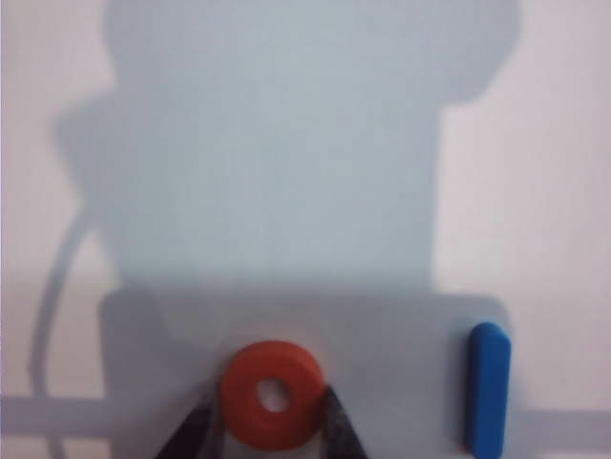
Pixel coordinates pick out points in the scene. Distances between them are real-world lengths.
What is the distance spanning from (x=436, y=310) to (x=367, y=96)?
51mm

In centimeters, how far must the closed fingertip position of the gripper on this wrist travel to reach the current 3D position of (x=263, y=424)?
0.8

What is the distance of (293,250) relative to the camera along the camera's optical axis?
0.100 metres

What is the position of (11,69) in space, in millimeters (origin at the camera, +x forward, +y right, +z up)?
(93, -64, 34)

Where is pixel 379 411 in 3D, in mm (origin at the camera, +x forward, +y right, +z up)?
(107, 17, -45)

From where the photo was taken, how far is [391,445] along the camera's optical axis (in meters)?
0.109

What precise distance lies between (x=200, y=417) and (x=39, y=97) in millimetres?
75

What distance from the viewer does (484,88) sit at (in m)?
0.092

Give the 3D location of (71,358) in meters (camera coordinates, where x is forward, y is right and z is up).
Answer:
(0.105, -0.058, -0.031)

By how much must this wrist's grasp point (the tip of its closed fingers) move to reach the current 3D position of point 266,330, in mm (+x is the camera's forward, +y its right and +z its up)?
(8, -2, 13)

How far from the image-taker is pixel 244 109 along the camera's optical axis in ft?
0.308

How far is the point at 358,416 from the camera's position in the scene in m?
0.107

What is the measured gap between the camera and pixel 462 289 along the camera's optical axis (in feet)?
0.331

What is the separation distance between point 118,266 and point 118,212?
13mm

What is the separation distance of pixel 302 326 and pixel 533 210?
0.059 meters

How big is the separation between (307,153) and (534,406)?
0.082m

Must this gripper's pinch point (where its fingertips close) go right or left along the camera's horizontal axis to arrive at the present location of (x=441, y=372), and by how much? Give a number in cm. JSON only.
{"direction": "right", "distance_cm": 4.0}

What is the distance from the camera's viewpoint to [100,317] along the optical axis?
10.3 centimetres

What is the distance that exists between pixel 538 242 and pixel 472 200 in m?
0.018

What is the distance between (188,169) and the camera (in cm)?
9.7

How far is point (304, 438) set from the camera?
0.325 feet
